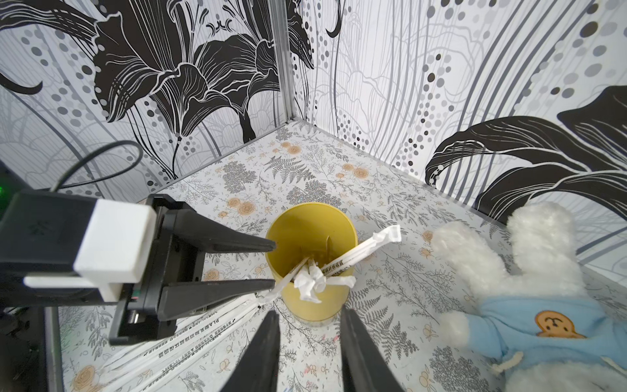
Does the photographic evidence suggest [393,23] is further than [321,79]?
No

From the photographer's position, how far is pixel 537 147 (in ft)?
1.246

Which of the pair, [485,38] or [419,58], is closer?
[485,38]

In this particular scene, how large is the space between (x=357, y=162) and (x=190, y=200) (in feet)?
1.461

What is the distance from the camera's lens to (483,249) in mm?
345

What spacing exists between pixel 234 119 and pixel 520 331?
2.557ft

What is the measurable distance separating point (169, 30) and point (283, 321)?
63.1 centimetres

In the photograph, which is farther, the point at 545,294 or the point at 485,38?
the point at 485,38

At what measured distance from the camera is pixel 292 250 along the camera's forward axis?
13.67 inches

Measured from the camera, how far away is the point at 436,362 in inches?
12.16

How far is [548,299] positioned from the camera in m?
0.268

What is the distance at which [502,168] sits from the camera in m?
0.432

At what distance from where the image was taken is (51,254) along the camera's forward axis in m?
0.085

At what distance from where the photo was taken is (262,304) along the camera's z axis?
0.353 m

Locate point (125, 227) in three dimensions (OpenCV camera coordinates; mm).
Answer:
(-83, 13, 99)

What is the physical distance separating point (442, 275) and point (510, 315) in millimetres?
113

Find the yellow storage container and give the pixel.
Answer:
[312,306]

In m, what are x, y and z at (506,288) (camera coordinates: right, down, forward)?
(0.276, 0.121, 0.309)
